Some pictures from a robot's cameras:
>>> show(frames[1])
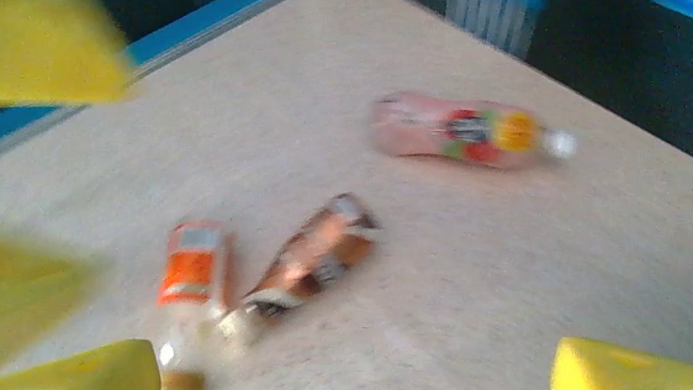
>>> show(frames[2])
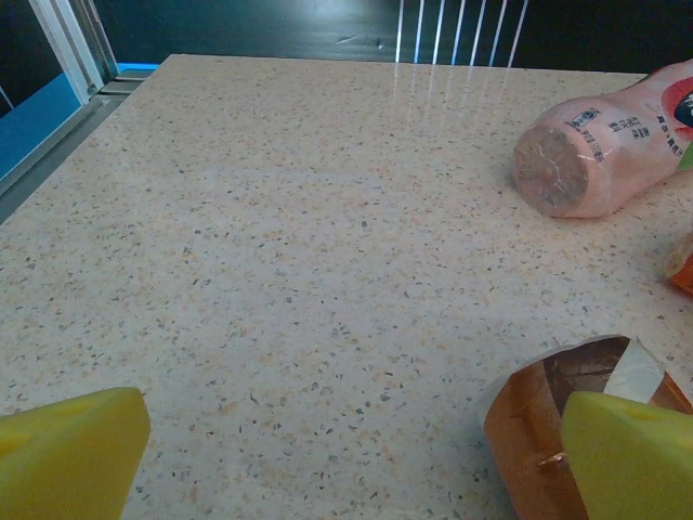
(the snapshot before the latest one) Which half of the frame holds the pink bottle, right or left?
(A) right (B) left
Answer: (A) right
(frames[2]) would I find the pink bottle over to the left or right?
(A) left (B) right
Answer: (B) right
